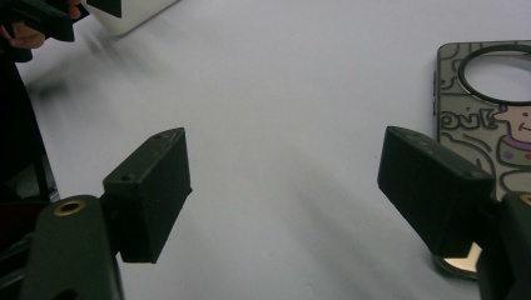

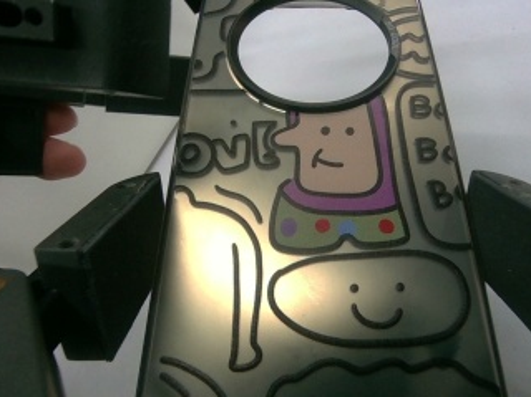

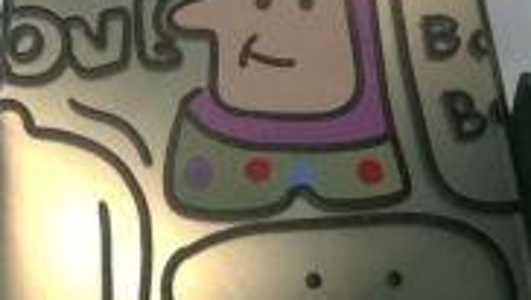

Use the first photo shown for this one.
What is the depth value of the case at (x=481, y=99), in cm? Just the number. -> 16
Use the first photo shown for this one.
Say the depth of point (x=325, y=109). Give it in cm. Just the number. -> 21
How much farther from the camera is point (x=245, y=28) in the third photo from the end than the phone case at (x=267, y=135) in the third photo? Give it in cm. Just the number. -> 22
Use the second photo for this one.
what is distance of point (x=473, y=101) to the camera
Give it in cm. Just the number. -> 17
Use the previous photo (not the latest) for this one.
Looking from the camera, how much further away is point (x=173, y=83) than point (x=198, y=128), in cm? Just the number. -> 5
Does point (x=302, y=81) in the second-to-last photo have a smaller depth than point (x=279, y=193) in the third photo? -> no
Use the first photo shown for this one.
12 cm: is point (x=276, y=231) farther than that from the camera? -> yes
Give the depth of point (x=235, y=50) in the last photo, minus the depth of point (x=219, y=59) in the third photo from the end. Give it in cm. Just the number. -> -20
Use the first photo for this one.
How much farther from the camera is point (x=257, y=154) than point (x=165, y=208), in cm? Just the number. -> 12
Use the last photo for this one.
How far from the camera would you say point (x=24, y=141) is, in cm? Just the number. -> 8
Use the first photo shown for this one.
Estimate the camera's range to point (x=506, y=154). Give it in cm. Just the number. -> 14
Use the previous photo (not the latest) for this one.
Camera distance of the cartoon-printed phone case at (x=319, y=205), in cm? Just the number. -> 8
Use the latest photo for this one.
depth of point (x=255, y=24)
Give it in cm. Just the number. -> 9
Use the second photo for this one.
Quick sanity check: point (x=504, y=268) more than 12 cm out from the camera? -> no
